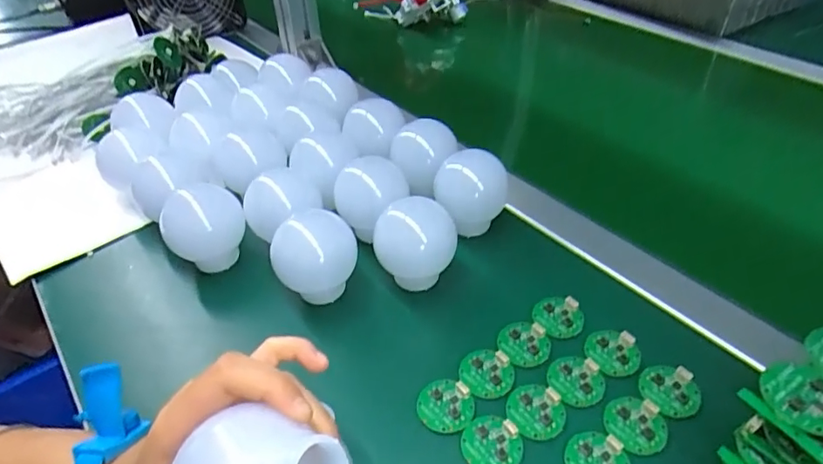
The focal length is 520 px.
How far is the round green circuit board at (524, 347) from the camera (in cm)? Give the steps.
Edges: (496, 344), (551, 344)
Physical span ≈ 3.8 cm
Span in pixels = 551 - 496 = 55 px
Distance = focal length · physical span / span in pixels = 520 · 3.8 / 55 = 35.9 cm
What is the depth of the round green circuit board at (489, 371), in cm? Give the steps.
Edges: (458, 374), (514, 374)
Physical span ≈ 3.6 cm
Span in pixels = 514 - 458 = 56 px
Distance = focal length · physical span / span in pixels = 520 · 3.6 / 56 = 33.4 cm
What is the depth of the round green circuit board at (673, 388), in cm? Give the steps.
Edges: (639, 391), (701, 392)
Physical span ≈ 3.8 cm
Span in pixels = √((701 - 639)² + (392 - 391)²) = 62 px
Distance = focal length · physical span / span in pixels = 520 · 3.8 / 62 = 31.9 cm
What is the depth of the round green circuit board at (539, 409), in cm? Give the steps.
Edges: (505, 413), (566, 413)
Physical span ≈ 3.7 cm
Span in pixels = 566 - 505 = 61 px
Distance = focal length · physical span / span in pixels = 520 · 3.7 / 61 = 31.5 cm
